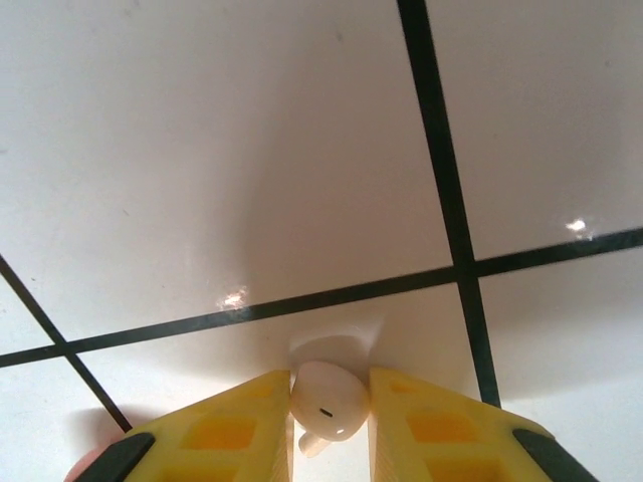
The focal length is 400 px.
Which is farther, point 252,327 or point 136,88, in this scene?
point 252,327

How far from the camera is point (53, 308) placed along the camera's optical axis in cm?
9.6

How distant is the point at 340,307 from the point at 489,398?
41 millimetres

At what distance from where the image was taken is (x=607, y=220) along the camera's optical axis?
6.7cm

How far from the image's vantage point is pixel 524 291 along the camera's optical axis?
76 millimetres

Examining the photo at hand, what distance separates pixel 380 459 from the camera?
0.070 metres

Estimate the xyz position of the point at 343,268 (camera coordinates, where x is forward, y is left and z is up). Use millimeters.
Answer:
(79, -4, -5)

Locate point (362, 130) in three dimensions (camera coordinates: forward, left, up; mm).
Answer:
(66, -7, 19)

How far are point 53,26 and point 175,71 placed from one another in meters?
0.021

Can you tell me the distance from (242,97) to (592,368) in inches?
3.46

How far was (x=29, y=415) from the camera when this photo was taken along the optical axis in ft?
0.388

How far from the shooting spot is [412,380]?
81mm

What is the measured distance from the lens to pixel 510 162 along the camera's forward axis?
65 millimetres

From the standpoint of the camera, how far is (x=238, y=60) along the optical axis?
0.208ft

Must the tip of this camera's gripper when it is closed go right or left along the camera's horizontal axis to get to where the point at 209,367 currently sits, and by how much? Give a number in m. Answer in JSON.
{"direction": "left", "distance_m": 0.030}

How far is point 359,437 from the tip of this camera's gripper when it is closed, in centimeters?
1.9

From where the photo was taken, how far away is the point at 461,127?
0.064 m

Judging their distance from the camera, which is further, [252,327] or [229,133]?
[252,327]

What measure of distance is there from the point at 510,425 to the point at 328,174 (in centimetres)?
5.1

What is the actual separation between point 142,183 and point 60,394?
75 millimetres

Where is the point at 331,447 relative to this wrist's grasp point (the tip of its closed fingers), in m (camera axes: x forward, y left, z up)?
(0.013, -0.001, -0.020)

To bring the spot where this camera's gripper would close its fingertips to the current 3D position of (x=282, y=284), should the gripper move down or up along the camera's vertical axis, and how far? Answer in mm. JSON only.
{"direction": "up", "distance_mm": 26}

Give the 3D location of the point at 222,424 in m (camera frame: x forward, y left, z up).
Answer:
(0.071, 0.018, -0.032)

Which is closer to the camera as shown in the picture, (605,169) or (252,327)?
(605,169)

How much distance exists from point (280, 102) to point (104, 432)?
11.1 cm
